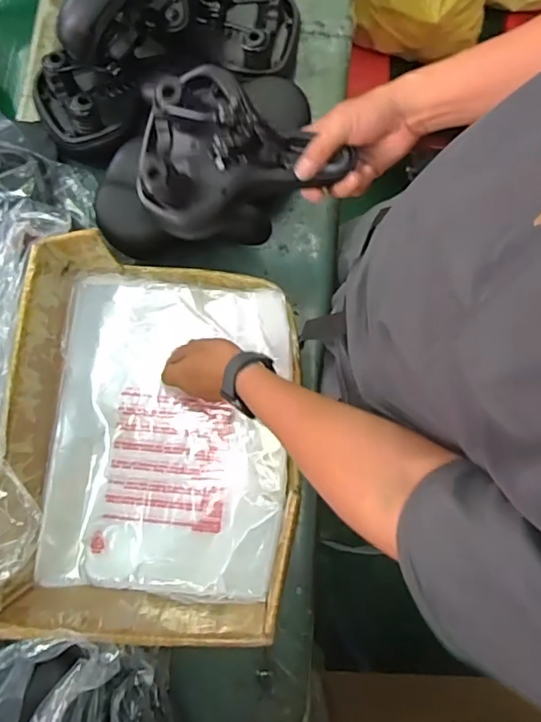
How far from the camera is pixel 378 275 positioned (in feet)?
1.408

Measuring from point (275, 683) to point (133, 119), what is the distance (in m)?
0.838

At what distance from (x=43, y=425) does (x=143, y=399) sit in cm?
13.1

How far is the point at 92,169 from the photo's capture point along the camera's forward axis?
79.6 cm

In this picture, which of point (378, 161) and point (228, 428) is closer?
point (378, 161)

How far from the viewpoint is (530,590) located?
23.9cm

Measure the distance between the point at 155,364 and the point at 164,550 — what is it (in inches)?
9.43

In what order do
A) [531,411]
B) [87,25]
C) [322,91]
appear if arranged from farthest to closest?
[322,91] > [87,25] > [531,411]

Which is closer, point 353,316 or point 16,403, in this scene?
point 353,316

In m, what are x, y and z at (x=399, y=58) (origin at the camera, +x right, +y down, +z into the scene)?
(0.386, -0.906, 1.519)

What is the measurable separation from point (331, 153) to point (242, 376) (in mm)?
251

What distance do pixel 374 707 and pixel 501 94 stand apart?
88.7cm

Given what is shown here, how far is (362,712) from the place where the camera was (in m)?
0.851

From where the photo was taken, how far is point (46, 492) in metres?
0.627

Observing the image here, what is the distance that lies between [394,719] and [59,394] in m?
0.704

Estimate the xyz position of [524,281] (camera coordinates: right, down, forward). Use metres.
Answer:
(0.115, -0.037, 0.239)

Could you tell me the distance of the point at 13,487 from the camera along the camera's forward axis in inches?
20.53

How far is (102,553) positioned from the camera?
2.180ft

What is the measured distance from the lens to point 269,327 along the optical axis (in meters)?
0.722

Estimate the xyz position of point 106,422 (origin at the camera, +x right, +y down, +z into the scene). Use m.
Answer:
(-0.221, 0.081, 0.696)

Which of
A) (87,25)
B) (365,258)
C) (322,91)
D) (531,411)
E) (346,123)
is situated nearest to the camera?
(531,411)

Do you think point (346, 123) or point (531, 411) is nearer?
point (531, 411)

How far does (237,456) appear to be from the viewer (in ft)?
2.302
